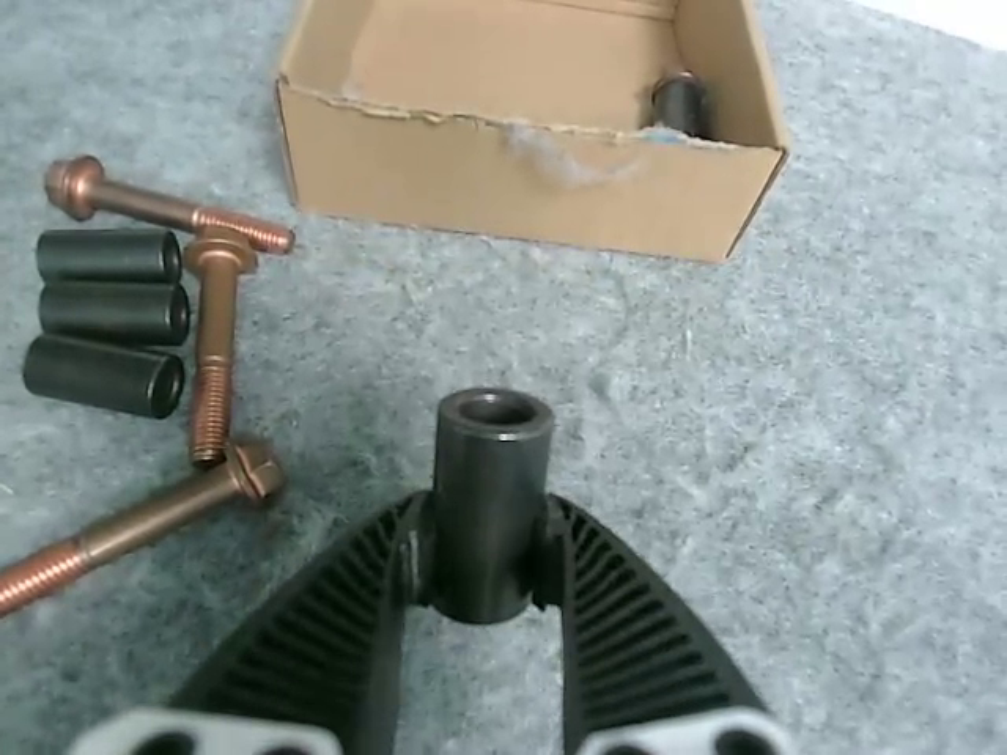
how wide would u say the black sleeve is 0.018m
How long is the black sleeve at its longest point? 0.041m
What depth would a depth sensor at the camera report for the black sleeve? 0.113m
